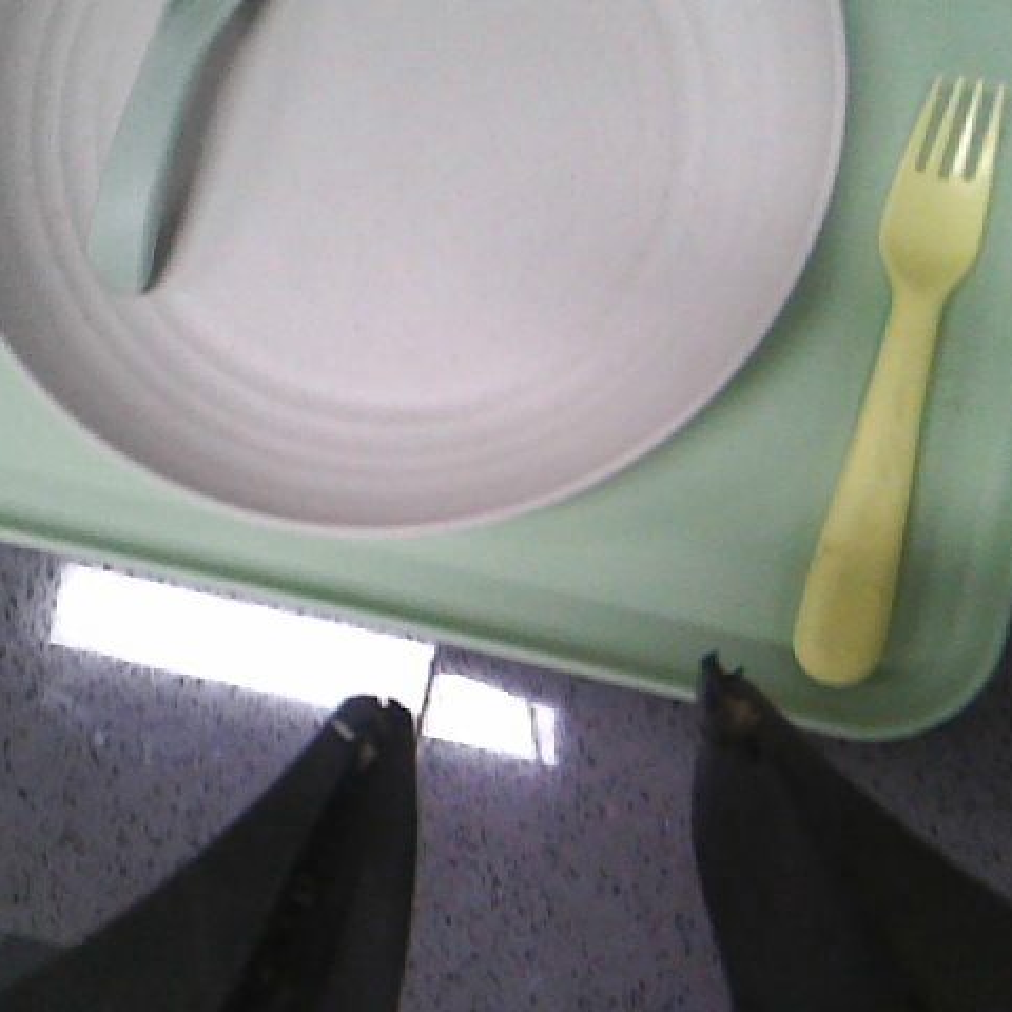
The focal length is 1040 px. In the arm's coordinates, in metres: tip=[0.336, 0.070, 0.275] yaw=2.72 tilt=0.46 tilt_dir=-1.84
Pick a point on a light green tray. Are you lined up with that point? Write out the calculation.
Light green tray: at (671, 563)
Going straight down, the gripper lands at: (598, 661)
Gap right in the image ≈ 0.020 m
Gap up in the image ≈ 0.026 m
Image right, in the arm's axes = (cos(yaw), sin(yaw)) = (cos(2.72), sin(2.72)) = (-0.912, 0.409)
Image up, in the arm's axes = (-sin(yaw), cos(yaw)) = (-0.409, -0.912)
Move = gap right × image right + gap up × image up = 0.020 × (-0.912, 0.409) + 0.026 × (-0.409, -0.912) = (-0.029, -0.016) m
Goal = tip + move = (0.336, 0.070) + (-0.029, -0.016) = (0.307, 0.054) m
Distance to move = √((-0.029)² + (-0.016)²) = 0.033 m
Lined up (within 0.02 m)? 0.033 ≥ 0.02, so no
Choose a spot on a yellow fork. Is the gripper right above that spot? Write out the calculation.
Yellow fork: at (943, 184)
Going straight down, the gripper lands at: (598, 661)
Gap right in the image ≈ 0.094 m
Gap up in the image ≈ 0.123 m
Image right, in the arm's axes = (cos(yaw), sin(yaw)) = (cos(2.72), sin(2.72)) = (-0.912, 0.409)
Image up, in the arm's axes = (-sin(yaw), cos(yaw)) = (-0.409, -0.912)
Move = gap right × image right + gap up × image up = 0.094 × (-0.912, 0.409) + 0.123 × (-0.409, -0.912) = (-0.136, -0.074) m
Goal = tip + move = (0.336, 0.070) + (-0.136, -0.074) = (0.200, -0.004) m
Distance to move = √((-0.136)² + (-0.074)²) = 0.155 m
Lined up (within 0.02 m)? 0.155 ≥ 0.02, so no
